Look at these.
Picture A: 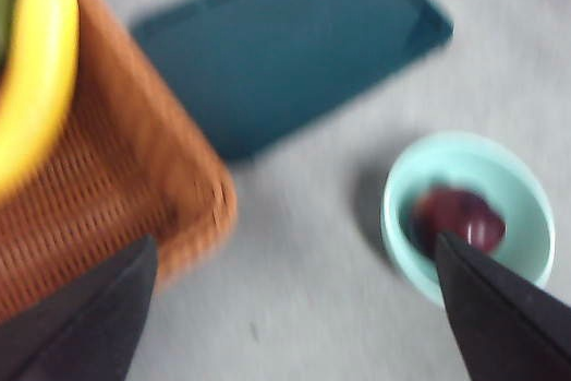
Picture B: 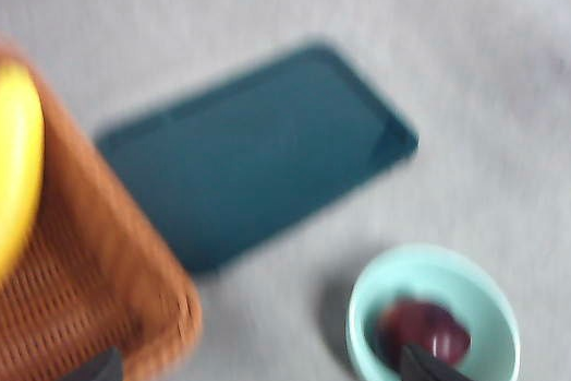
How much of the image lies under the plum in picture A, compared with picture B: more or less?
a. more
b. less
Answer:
a
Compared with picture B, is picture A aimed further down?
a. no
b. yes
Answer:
b
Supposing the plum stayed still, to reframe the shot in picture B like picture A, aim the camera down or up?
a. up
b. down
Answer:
b
